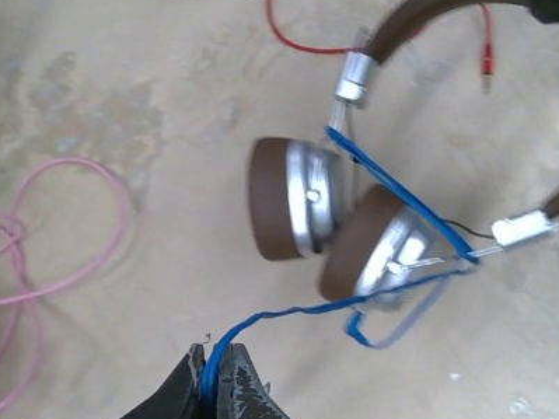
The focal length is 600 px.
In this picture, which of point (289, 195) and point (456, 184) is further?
point (456, 184)

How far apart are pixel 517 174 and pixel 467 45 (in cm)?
11.1

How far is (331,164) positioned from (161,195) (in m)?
0.194

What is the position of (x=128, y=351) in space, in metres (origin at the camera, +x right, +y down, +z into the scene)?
(-0.117, 0.109, 0.455)

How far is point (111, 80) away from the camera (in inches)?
20.78

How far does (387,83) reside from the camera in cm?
48.5

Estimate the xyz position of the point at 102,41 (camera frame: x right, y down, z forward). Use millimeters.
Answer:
(-157, -149, 541)

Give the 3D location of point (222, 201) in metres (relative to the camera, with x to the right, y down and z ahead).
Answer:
(-0.046, -0.006, 0.478)

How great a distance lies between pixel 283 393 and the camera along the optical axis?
0.428m

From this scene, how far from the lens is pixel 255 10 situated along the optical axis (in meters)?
0.524

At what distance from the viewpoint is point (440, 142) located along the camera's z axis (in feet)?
1.523

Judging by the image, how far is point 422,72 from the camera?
0.483 meters

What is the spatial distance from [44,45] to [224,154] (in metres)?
0.210

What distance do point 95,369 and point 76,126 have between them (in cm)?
20.9

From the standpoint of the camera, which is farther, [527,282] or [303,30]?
[303,30]

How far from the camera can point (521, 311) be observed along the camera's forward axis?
1.374 feet

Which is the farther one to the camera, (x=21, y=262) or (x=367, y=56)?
(x=21, y=262)

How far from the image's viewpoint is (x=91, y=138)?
51.4cm

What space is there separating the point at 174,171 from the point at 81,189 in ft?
0.269

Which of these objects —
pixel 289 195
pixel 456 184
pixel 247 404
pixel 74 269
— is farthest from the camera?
pixel 74 269

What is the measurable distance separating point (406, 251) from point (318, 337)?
0.468 feet

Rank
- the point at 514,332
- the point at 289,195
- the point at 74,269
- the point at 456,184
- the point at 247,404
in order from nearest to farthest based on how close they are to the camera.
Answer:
1. the point at 247,404
2. the point at 289,195
3. the point at 514,332
4. the point at 456,184
5. the point at 74,269

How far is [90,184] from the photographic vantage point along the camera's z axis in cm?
50.2
